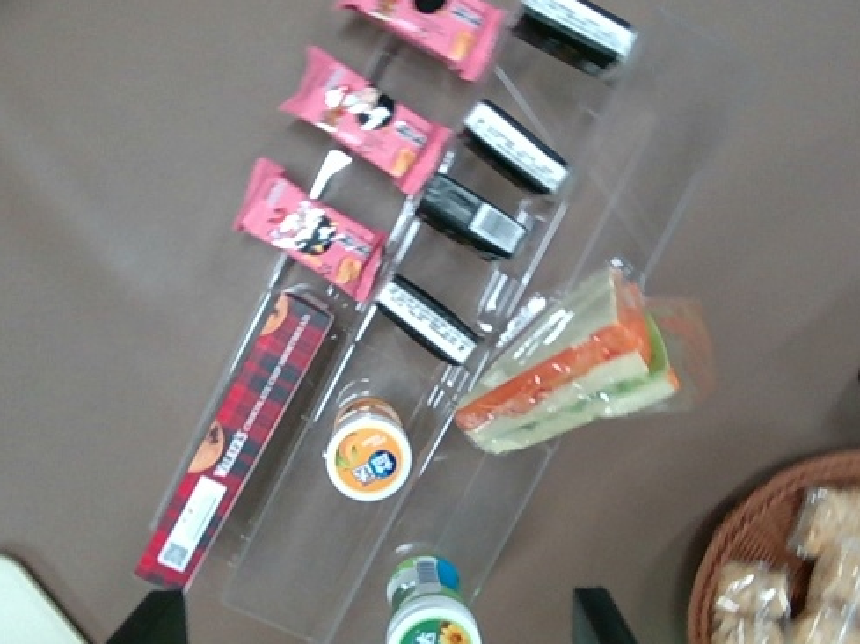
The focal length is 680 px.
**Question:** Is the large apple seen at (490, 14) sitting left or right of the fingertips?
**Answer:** I don't see a large apple.

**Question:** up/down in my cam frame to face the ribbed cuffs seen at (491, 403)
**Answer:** The camera can't see the ribbed cuffs from here.

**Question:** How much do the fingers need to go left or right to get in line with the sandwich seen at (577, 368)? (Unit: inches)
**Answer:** Right 3.6 in.

